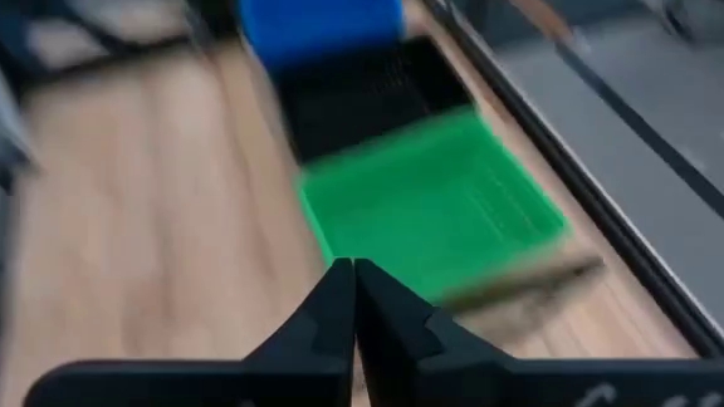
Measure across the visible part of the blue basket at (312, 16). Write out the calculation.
True size ~ 16.1 cm
Edge pixels: (241, 23), (402, 23)
Size in the image = 402 - 241 = 161 px
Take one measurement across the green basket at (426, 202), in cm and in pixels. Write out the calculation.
True size ~ 12.7 cm
Edge pixels: (402, 132), (463, 289)
Size in the image = sqrt((463 - 402)**2 + (289 - 132)**2) = 168 px
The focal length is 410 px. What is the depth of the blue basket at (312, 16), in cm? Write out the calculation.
Distance from the camera = focal length * true size / size in the image = 410 * 16.1 / 161 = 41.0 cm
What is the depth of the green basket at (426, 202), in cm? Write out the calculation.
Distance from the camera = focal length * true size / size in the image = 410 * 12.7 / 168 = 31.0 cm
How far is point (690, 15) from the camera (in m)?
1.950
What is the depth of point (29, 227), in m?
0.535
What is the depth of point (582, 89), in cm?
176.0
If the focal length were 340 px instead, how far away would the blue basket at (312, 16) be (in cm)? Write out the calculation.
Distance from the camera = focal length * true size / size in the image = 340 * 16.1 / 161 = 34.0 cm
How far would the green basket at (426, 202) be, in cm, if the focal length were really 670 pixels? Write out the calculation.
Distance from the camera = focal length * true size / size in the image = 670 * 12.7 / 168 = 50.6 cm
